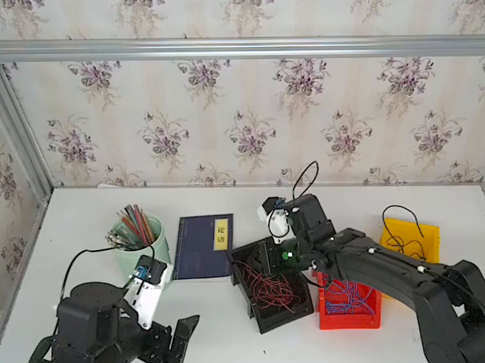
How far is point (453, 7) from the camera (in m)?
0.94
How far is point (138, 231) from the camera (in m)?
0.97
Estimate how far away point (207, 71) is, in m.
1.04
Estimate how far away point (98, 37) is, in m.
0.98
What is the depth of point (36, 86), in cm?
105.8
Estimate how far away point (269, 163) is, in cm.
122.7
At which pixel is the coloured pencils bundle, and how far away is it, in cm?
(133, 229), 97.7 cm
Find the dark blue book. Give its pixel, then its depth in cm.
(205, 245), 109.5 cm
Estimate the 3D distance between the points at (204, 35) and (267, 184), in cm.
41.5
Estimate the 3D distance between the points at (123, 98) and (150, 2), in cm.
23.6
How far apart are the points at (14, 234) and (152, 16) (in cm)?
58.8
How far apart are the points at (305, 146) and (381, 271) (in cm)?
59.3
